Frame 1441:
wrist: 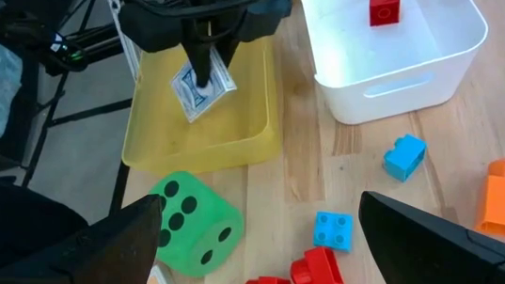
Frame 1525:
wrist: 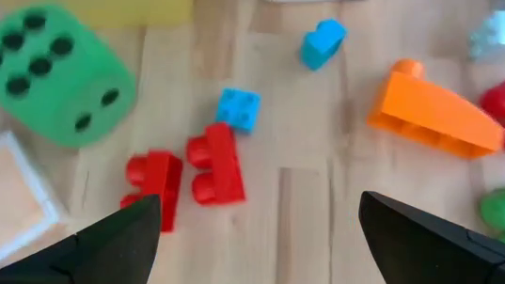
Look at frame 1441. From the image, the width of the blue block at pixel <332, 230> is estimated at 3 cm.
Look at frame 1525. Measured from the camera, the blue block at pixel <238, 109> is 26 cm away.
